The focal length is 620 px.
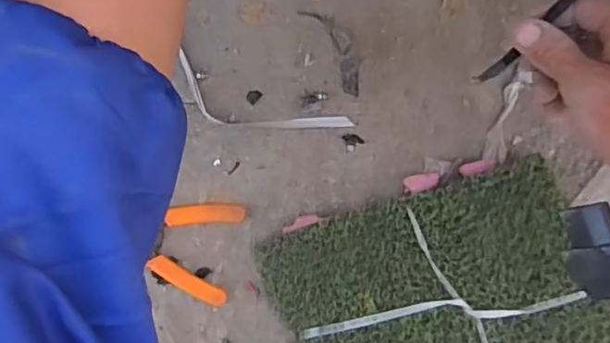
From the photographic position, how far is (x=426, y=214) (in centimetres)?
63.2

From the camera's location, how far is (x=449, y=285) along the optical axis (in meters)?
0.62

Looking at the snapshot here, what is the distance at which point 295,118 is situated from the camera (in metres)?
0.67

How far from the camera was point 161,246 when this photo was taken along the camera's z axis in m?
0.63

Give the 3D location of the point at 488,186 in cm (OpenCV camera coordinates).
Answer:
(17.6, 1.4, 64.5)

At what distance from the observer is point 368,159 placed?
67.2cm

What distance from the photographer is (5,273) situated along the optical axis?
0.20m

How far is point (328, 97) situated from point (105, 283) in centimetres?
47.9

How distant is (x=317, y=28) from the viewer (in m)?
0.68

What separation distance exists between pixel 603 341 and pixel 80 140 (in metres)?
0.58

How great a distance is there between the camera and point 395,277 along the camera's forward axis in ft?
2.03

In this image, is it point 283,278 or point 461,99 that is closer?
point 283,278

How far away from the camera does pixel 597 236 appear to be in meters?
0.33

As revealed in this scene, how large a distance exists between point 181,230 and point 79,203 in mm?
420

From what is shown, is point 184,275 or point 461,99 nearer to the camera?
point 184,275

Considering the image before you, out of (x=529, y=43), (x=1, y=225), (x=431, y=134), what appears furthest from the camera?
(x=431, y=134)

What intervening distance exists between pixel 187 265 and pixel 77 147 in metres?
0.43

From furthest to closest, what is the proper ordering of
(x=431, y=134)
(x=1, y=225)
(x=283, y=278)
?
(x=431, y=134) → (x=283, y=278) → (x=1, y=225)

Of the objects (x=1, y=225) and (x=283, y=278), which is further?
(x=283, y=278)

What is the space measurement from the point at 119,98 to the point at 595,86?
0.29 metres

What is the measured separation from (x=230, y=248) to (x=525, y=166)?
0.30 metres

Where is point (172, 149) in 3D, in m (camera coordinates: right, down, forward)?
(-0.057, -0.010, 0.258)

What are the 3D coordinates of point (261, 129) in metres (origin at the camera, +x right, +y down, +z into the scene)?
(-0.049, -0.045, 0.657)
